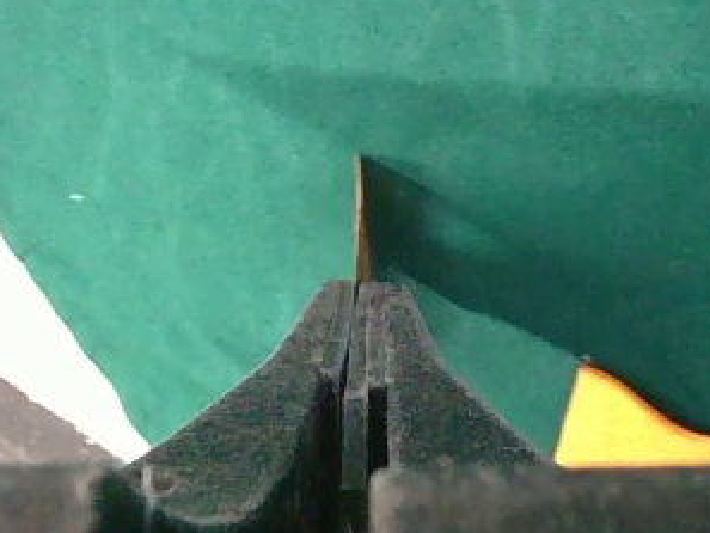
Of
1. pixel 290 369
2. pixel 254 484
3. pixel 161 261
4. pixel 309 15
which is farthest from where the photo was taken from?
pixel 161 261

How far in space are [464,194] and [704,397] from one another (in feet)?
0.150

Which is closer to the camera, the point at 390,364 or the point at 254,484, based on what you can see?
the point at 254,484

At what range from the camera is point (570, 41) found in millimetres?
116

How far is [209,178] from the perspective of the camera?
6.93 inches

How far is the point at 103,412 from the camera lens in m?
0.272

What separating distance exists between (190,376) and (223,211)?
57 millimetres

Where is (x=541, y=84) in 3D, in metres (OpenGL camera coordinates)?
(0.025, 0.024, -0.122)

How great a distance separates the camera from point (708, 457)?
0.459 ft

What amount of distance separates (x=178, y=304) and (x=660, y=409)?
108 mm

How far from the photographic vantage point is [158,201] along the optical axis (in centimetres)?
19.1

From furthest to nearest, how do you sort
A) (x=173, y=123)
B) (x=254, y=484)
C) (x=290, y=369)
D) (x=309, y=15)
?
(x=173, y=123), (x=309, y=15), (x=290, y=369), (x=254, y=484)

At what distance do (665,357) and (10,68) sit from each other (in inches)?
5.57

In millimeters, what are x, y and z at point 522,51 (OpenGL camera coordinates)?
(22, 28, -121)

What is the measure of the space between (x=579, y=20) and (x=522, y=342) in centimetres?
5.7

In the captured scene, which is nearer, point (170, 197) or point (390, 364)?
point (390, 364)

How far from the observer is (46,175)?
0.690 feet

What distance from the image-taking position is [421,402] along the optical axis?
0.094m

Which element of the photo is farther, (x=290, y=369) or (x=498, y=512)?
(x=290, y=369)

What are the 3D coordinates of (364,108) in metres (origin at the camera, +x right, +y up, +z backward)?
(0.002, 0.024, -0.143)

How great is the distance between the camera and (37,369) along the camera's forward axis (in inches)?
11.14

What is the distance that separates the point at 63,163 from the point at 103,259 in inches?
0.98

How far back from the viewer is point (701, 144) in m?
0.113
